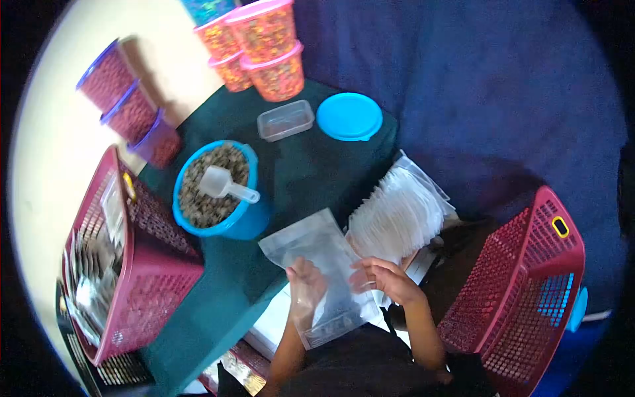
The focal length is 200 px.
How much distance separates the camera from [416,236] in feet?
1.754

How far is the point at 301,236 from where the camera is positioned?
341 mm

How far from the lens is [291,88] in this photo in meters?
0.641

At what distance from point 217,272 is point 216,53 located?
0.754 metres

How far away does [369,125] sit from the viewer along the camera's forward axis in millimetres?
586

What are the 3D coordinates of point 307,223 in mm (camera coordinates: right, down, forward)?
(-26, 55, 355)

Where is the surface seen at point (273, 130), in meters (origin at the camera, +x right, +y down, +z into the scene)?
(-0.159, -0.200, 0.621)

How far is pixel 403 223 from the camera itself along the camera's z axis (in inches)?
22.04

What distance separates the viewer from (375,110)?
1.963 feet

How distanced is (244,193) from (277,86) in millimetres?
447

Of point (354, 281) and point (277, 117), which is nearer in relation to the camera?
point (354, 281)

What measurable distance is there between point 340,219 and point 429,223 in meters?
0.271

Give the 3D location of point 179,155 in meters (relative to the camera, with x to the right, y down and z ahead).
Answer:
(-0.525, -0.136, 0.601)

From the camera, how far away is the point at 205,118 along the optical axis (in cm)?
72.3

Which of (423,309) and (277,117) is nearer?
(423,309)

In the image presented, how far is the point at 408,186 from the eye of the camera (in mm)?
585

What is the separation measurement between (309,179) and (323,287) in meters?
0.329

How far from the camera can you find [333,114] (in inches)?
23.69

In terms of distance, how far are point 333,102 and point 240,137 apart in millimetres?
337

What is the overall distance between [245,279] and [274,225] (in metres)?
0.162
